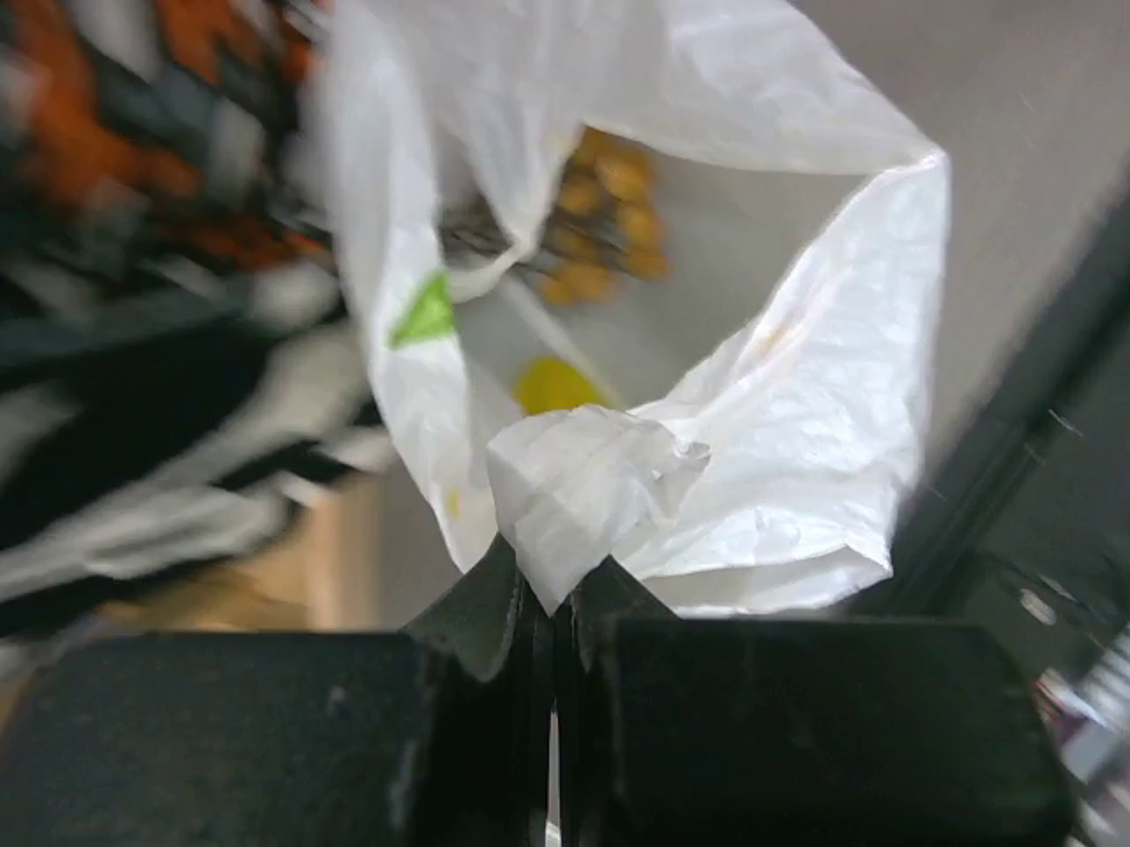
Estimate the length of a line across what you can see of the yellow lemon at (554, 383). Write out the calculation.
True size: about 4.7 cm
Opposite edges: (514, 389), (589, 378)
Apparent size = sqrt((589 - 514)^2 + (389 - 378)^2) = 76 px
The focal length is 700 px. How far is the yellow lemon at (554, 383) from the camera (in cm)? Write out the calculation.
Depth = focal length * true size / apparent size = 700 * 4.7 / 76 = 43.3 cm
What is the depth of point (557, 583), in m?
0.10
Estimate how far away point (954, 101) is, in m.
0.37
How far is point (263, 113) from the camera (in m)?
0.32
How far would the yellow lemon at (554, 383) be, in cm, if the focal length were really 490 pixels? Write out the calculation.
Depth = focal length * true size / apparent size = 490 * 4.7 / 76 = 30.3 cm
